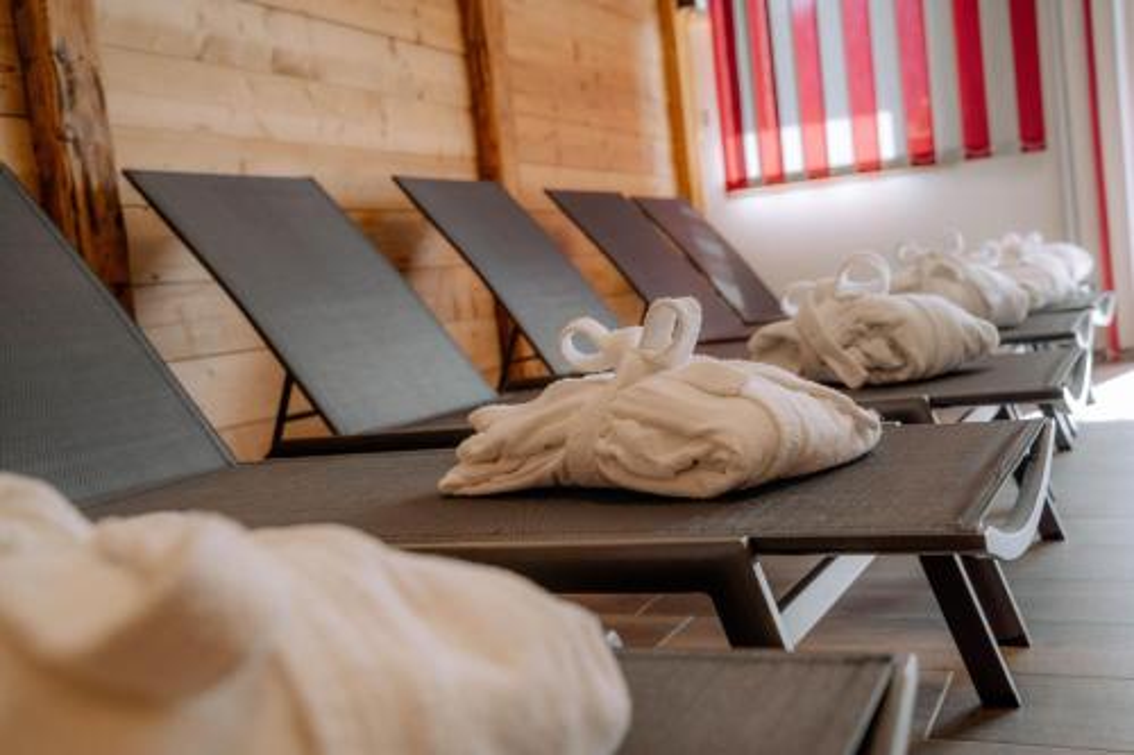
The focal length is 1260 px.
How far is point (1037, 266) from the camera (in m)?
3.795
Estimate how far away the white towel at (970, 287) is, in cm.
319.3
